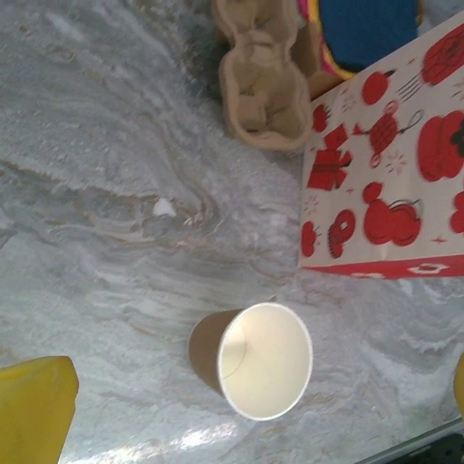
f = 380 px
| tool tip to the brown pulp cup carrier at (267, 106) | 38 cm |
